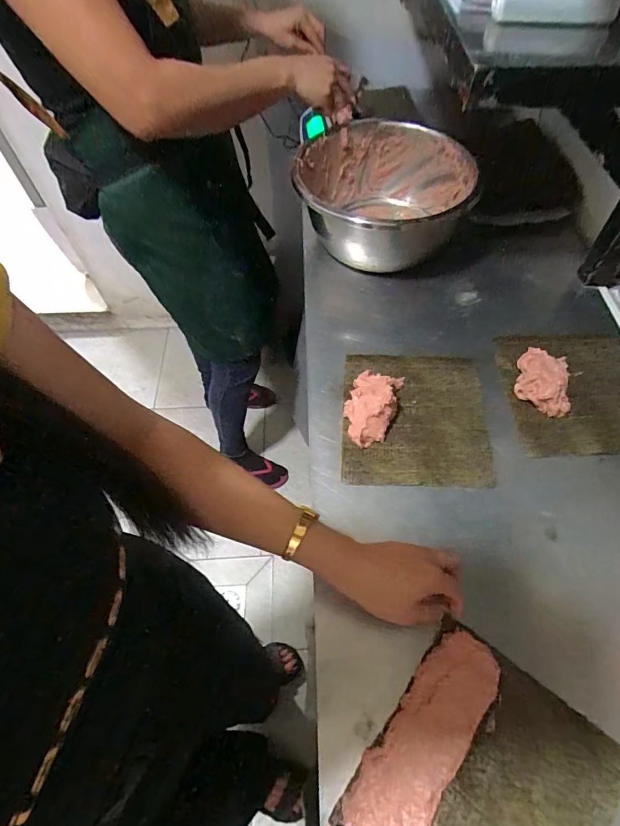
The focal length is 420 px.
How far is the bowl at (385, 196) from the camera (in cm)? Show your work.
Edge pixels: (291, 179), (479, 179)
True size ≈ 31.2 cm
Size in the image = 479 − 291 = 188 px
Depth = focal length × true size ÷ size in the image = 420 × 31.2 ÷ 188 = 69.7 cm
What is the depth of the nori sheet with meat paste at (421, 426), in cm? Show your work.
Edge pixels: (341, 423), (486, 424)
True size ≈ 18.6 cm
Size in the image = √((486 − 341)² + (424 − 423)²) = 145 px
Depth = focal length × true size ÷ size in the image = 420 × 18.6 ÷ 145 = 53.9 cm
